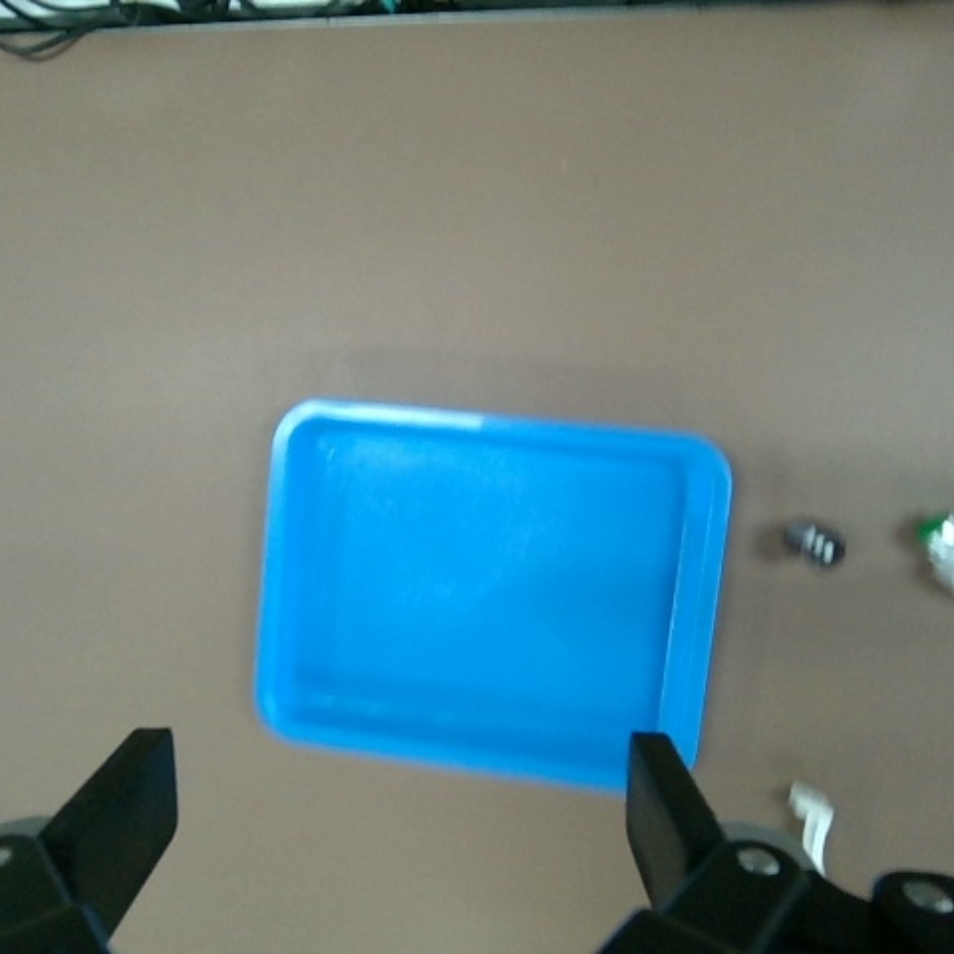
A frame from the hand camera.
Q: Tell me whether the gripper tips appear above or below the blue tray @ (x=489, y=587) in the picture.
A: below
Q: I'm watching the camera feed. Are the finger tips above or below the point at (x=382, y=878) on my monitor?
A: above
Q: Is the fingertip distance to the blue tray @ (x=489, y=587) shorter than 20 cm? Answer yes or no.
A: no
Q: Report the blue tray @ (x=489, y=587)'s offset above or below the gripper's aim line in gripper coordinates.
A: 5.3 cm down
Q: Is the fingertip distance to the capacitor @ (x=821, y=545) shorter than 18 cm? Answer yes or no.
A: no
